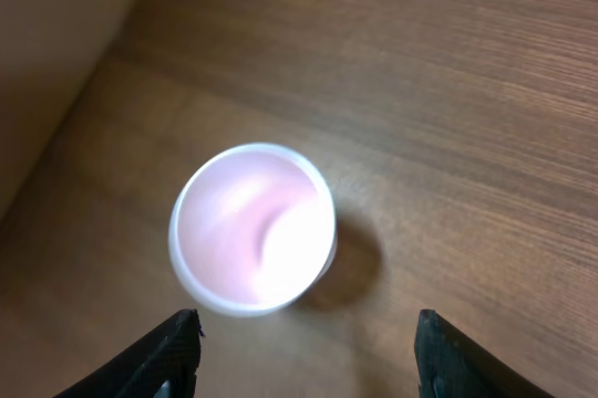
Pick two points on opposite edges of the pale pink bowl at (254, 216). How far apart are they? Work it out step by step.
Physical span ≈ 8.3 cm
Edge pixels: (252, 144), (252, 315)
Span in pixels = 315 - 144 = 171 px
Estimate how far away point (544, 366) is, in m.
0.20
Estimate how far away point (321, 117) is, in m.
0.26
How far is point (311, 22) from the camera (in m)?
0.28
